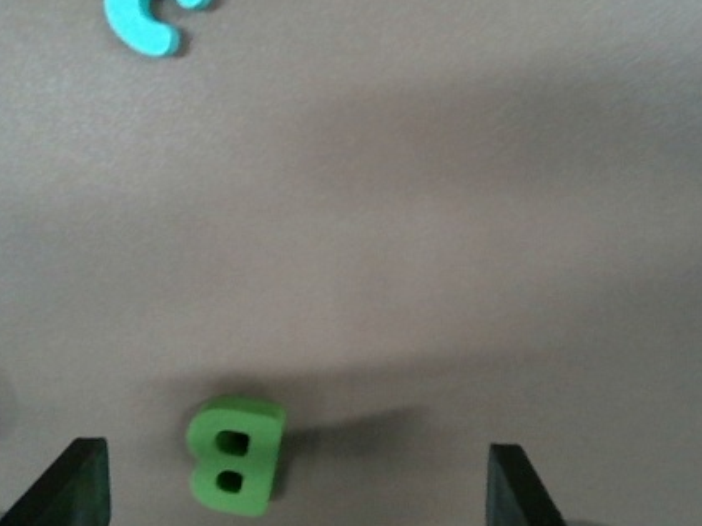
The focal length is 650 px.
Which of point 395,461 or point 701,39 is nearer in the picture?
point 701,39

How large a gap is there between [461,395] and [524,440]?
0.073ft

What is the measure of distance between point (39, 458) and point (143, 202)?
3.29 inches

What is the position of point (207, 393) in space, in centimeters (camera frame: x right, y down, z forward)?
(-4.1, 3.7, 18.3)

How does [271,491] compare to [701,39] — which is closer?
[701,39]

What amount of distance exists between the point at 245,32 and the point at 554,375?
123mm

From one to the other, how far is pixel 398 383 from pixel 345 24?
0.317 feet

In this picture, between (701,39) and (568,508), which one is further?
(568,508)

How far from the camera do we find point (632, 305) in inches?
6.84

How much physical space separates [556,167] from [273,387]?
0.316 ft

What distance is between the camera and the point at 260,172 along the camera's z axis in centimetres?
16.8

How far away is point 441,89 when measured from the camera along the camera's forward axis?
0.162m

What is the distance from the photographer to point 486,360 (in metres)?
0.178

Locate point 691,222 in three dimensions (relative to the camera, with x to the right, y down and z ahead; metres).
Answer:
(0.088, -0.011, 0.168)

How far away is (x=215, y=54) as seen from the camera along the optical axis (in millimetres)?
161

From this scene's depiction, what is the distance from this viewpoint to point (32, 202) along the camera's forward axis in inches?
6.73

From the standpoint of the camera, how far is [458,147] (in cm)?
16.5

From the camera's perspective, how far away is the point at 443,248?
171 millimetres

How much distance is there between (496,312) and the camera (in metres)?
0.175

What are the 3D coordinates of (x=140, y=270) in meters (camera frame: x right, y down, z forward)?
(-0.057, 0.002, 0.175)

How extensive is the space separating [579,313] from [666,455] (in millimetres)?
49
